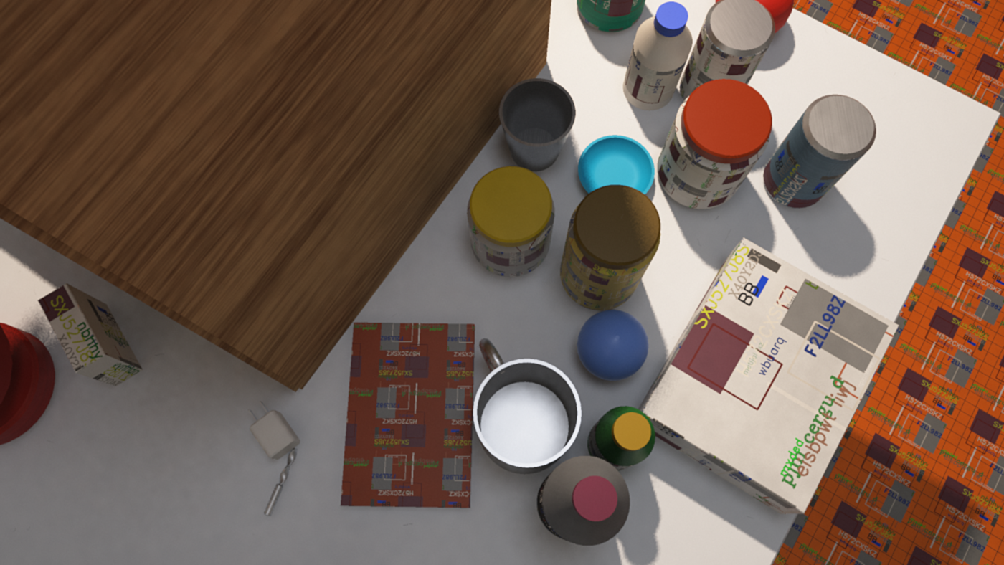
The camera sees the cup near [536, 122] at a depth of 82 cm.
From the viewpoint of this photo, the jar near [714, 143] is 70 cm away.
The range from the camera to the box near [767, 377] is 69 cm.
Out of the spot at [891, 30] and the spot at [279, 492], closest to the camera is the spot at [279, 492].
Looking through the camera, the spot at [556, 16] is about 88 cm away.
